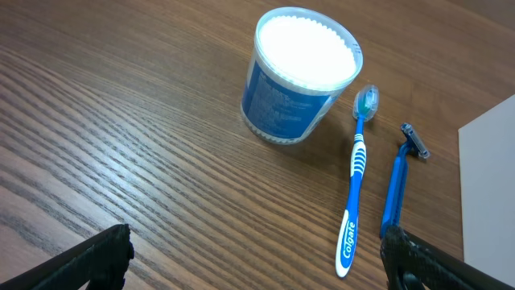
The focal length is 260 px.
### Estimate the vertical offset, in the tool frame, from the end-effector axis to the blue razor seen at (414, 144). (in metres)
0.040 m down

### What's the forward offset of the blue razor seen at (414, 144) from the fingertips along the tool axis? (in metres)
0.161 m

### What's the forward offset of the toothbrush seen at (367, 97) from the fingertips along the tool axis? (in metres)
0.189 m

